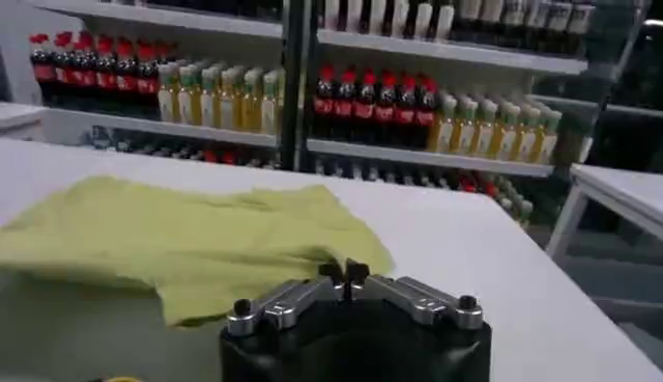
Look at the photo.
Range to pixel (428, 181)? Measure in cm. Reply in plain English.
Pixel (428, 181) is at a depth of 138.4 cm.
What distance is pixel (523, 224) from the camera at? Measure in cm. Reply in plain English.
From the viewpoint of this photo, pixel (523, 224) is 129.9 cm away.
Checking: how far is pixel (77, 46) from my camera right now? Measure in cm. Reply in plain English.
Looking through the camera, pixel (77, 46) is about 115.5 cm away.
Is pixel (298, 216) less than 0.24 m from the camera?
no
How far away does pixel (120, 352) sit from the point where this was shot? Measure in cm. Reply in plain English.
Pixel (120, 352) is at a depth of 30.0 cm.
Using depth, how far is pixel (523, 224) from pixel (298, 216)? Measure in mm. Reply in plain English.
Taking depth into account, pixel (523, 224) and pixel (298, 216) are 1068 mm apart.
